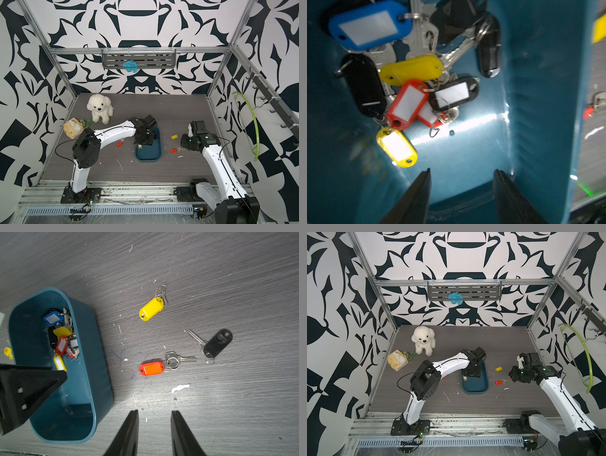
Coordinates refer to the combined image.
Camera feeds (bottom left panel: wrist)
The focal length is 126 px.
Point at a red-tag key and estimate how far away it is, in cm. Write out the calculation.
Pixel: (151, 369)
Edge pixels: (138, 370), (164, 367)
Span in pixels = √((164 - 138)² + (370 - 367)²) = 26 px
Physical span ≈ 5.0 cm
Distance = focal length · physical span / span in pixels = 126 · 5.0 / 26 = 24.2 cm
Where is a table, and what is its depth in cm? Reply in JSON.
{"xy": [256, 270], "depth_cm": 17.6}
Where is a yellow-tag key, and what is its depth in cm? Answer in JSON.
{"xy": [151, 309], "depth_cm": 21.5}
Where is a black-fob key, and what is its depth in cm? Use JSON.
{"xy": [216, 345], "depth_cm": 19.6}
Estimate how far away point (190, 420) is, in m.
0.221
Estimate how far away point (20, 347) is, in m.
0.239
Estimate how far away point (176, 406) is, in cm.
22.7
